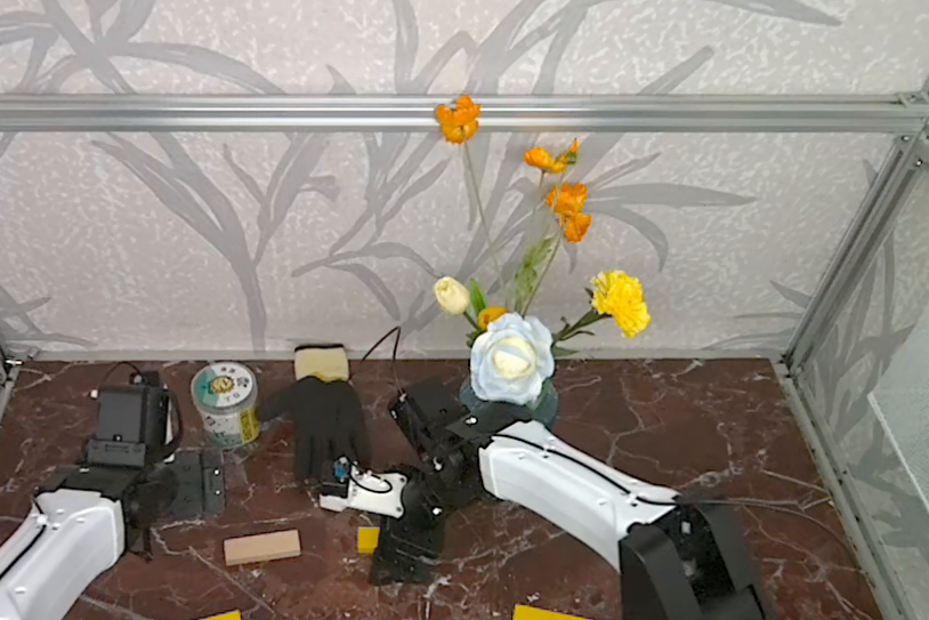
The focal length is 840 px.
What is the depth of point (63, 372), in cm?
122.8
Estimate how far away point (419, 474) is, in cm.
87.7
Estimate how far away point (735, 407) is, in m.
1.185
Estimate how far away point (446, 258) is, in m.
1.150
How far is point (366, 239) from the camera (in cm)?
112.5
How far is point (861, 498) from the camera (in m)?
1.130
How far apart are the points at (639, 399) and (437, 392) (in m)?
0.470
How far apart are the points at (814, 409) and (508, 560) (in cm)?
56.3
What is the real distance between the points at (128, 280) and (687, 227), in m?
0.764
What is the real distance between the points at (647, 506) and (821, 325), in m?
0.744
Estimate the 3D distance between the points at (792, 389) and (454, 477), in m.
0.721
